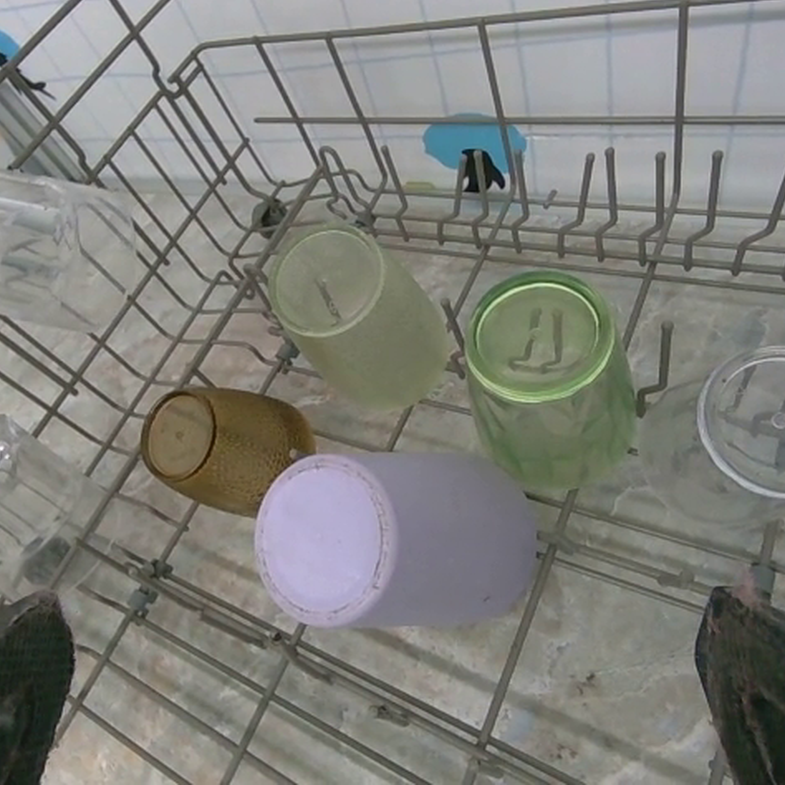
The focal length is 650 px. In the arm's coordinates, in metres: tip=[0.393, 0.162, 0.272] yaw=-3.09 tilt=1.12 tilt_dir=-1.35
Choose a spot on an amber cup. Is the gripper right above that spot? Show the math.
Amber cup: pixel (221, 451)
Spot straight below the gripper: (569, 784)
Gap right in the picture ~ -0.139 m
Gap up in the picture ~ 0.141 m
Picture right, in the arm's axes = (cos(yaw), sin(yaw)) = (cos(-3.09), sin(-3.09)) = (-0.999, -0.052)
Picture up, in the arm's axes = (-sin(yaw), cos(yaw)) = (0.052, -0.999)
Move = gap right * picture right + gap up * picture up = -0.139 * (-0.999, -0.052) + 0.141 * (0.052, -0.999) = (0.146, -0.134) m
Goal = tip + move = (0.393, 0.162) + (0.146, -0.134) = (0.539, 0.028) m
Distance to move = sqrt(0.146**2 + (-0.134)**2) = 0.198 m
Lined up (within 0.02 m)? 0.198 >= 0.02, so no
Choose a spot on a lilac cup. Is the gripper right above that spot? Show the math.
Lilac cup: pixel (388, 535)
Spot straight below the gripper: (569, 784)
Gap right in the picture ~ -0.036 m
Gap up in the picture ~ 0.064 m
Picture right, in the arm's axes = (cos(yaw), sin(yaw)) = (cos(-3.09), sin(-3.09)) = (-0.999, -0.052)
Picture up, in the arm's axes = (-sin(yaw), cos(yaw)) = (0.052, -0.999)
Move = gap right * picture right + gap up * picture up = -0.036 * (-0.999, -0.052) + 0.064 * (0.052, -0.999) = (0.039, -0.062) m
Goal = tip + move = (0.393, 0.162) + (0.039, -0.062) = (0.432, 0.100) m
Distance to move = sqrt(0.039**2 + (-0.062)**2) = 0.073 m
Lined up (within 0.02 m)? 0.073 >= 0.02, so no
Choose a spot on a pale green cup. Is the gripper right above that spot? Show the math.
Pale green cup: pixel (355, 313)
Spot straight below the gripper: (569, 784)
Gap right in the picture ~ -0.056 m
Gap up in the picture ~ 0.184 m
Picture right, in the arm's axes = (cos(yaw), sin(yaw)) = (cos(-3.09), sin(-3.09)) = (-0.999, -0.052)
Picture up, in the arm's axes = (-sin(yaw), cos(yaw)) = (0.052, -0.999)
Move = gap right * picture right + gap up * picture up = -0.056 * (-0.999, -0.052) + 0.184 * (0.052, -0.999) = (0.066, -0.181) m
Goal = tip + move = (0.393, 0.162) + (0.066, -0.181) = (0.459, -0.019) m
Distance to move = sqrt(0.066**2 + (-0.181)**2) = 0.193 m
Lined up (within 0.02 m)? 0.193 >= 0.02, so no
